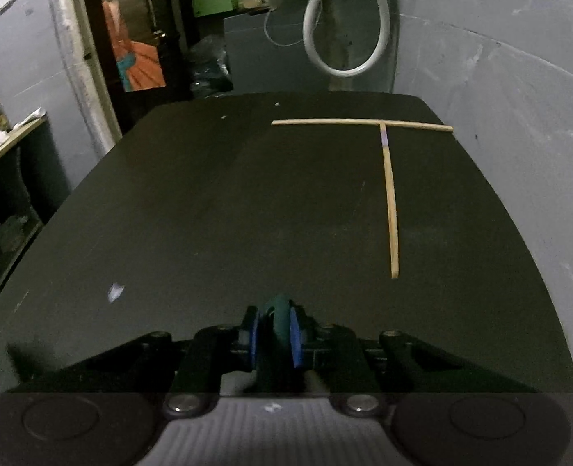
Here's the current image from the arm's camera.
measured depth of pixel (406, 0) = 42.8 centimeters
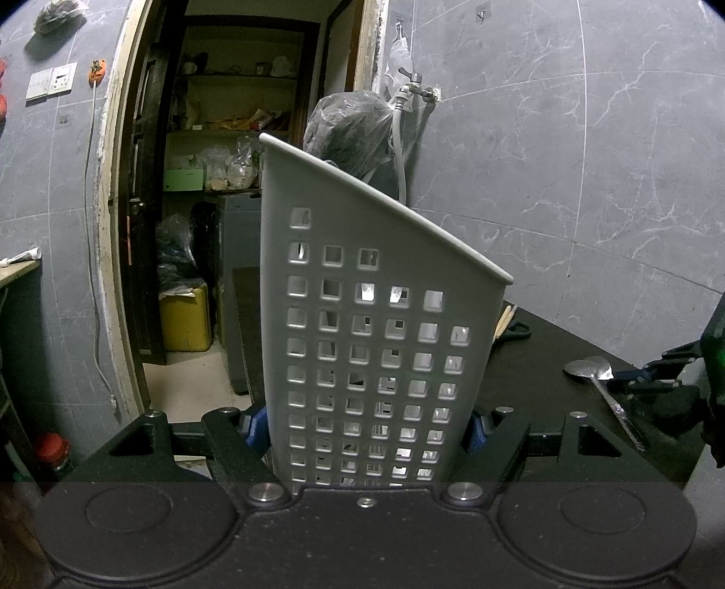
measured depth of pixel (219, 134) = 174.9 centimeters
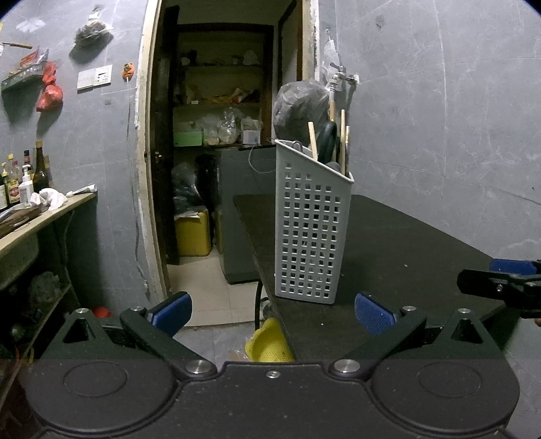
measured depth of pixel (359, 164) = 93.3 centimeters
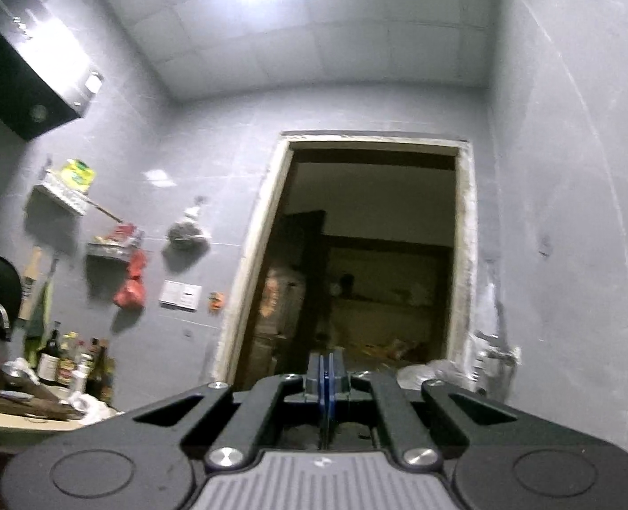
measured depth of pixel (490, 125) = 115.2 centimeters
